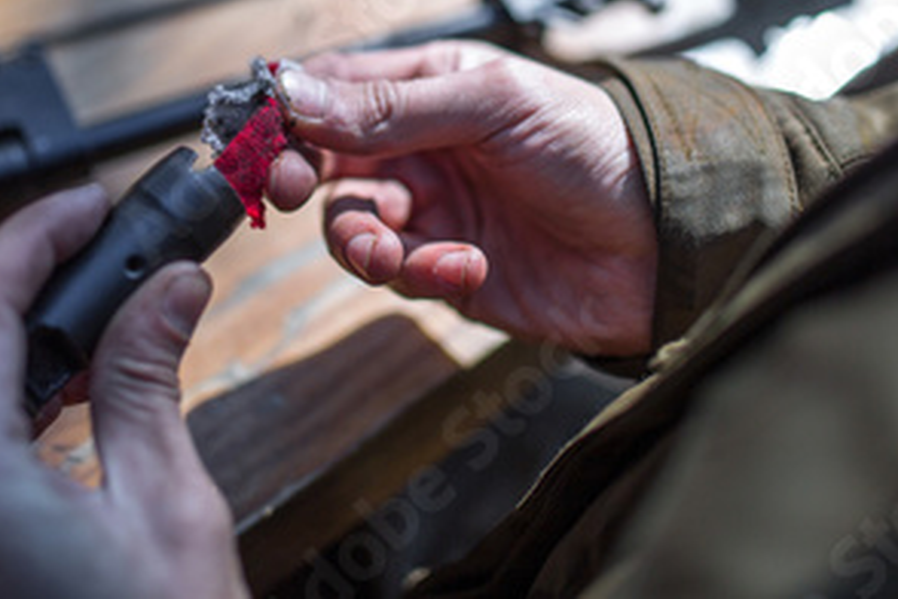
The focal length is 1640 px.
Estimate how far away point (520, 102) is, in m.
0.52
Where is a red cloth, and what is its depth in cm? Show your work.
Pixel: (255, 157)
Edge pixels: (251, 227), (270, 99)
Size in pixels = √((270 - 251)² + (227 - 99)²) = 129 px
Physical size ≈ 3.8 cm
Depth = focal length · physical size / size in pixels = 1640 · 3.8 / 129 = 48.3 cm
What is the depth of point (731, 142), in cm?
51.3
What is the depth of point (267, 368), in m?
0.54
